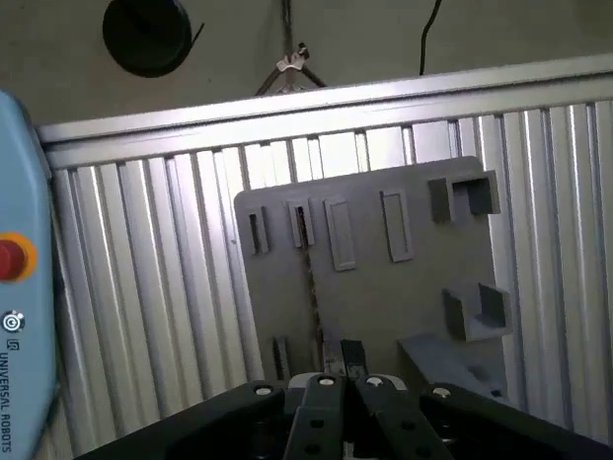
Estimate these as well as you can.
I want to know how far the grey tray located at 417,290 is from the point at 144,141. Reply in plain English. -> Straight-line distance, the grey tray located at 417,290 to the point at 144,141: 256 millimetres.
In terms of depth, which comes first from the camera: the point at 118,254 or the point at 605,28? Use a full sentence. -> Of the point at 118,254 and the point at 605,28, the shallower in depth is the point at 118,254.
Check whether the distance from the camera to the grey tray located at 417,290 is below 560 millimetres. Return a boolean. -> True
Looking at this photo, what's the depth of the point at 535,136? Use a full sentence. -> The point at 535,136 lies at roughly 327 millimetres from the camera.
